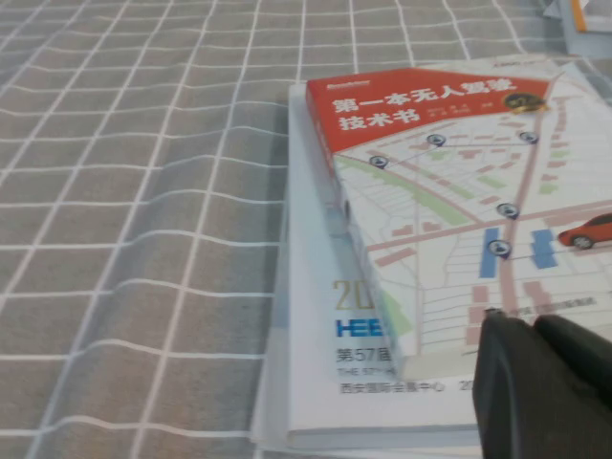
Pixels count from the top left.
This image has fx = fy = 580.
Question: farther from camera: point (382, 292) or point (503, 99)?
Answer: Point (503, 99).

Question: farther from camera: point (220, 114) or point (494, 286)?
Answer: Point (220, 114).

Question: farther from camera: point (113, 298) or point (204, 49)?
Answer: Point (204, 49).

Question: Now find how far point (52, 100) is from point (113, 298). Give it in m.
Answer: Approximately 0.249 m.

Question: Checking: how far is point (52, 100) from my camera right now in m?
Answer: Approximately 0.472 m.

